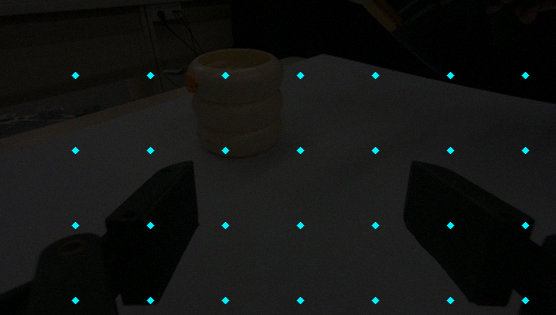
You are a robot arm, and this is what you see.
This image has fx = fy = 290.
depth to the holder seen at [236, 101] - 28.1 cm
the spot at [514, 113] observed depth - 42.2 cm
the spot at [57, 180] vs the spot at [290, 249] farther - the spot at [57, 180]
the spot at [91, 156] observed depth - 32.5 cm
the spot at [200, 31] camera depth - 171.2 cm
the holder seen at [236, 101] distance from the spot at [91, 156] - 18.8 cm
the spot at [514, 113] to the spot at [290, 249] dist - 42.2 cm
